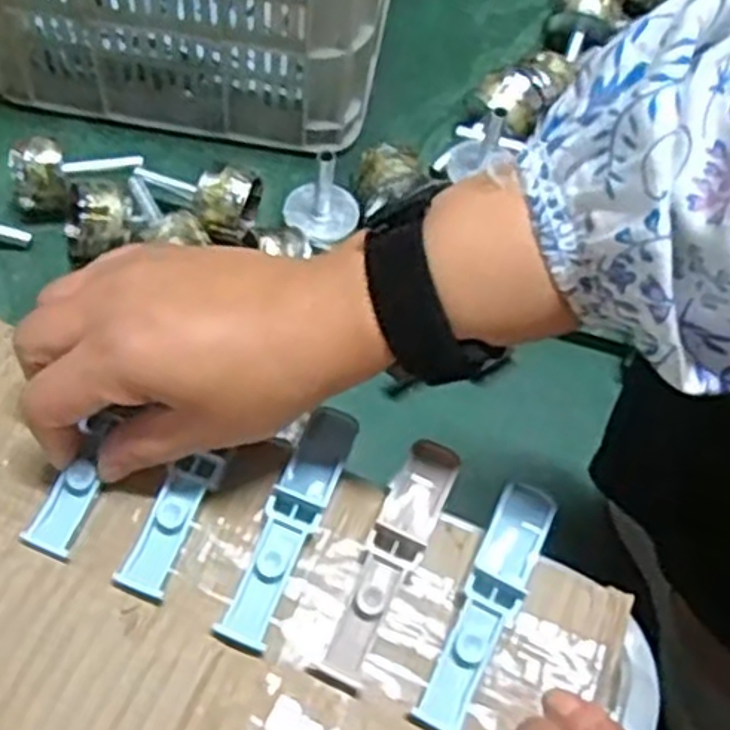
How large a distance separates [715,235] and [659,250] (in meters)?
0.016

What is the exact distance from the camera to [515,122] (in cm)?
80.6

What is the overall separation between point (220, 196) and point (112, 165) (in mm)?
105

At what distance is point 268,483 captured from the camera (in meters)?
0.359

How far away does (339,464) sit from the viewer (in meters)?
0.363

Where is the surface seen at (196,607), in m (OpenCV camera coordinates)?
(-0.063, 0.090, 0.331)

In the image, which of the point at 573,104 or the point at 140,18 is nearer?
the point at 573,104

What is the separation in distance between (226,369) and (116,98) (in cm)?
59.9

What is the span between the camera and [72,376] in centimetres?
30.2

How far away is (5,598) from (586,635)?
218mm

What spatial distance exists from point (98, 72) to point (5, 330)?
48.5 centimetres

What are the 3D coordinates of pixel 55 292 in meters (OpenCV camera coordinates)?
(-0.117, -0.028, 0.332)

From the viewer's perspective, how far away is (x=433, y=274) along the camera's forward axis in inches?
11.23

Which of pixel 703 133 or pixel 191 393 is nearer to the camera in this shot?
pixel 703 133

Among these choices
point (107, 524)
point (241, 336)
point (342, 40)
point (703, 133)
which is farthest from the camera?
point (342, 40)

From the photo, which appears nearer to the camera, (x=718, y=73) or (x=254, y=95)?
(x=718, y=73)

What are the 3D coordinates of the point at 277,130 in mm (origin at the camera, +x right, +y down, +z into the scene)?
(-81, -213, 818)

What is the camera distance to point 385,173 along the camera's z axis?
75.1 cm

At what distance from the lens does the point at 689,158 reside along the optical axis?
0.259 metres

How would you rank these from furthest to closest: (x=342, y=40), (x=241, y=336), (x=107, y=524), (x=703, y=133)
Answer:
1. (x=342, y=40)
2. (x=107, y=524)
3. (x=241, y=336)
4. (x=703, y=133)

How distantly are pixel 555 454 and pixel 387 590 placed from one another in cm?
38.7

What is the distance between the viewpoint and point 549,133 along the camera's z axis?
0.286 m

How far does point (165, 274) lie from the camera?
0.312 m
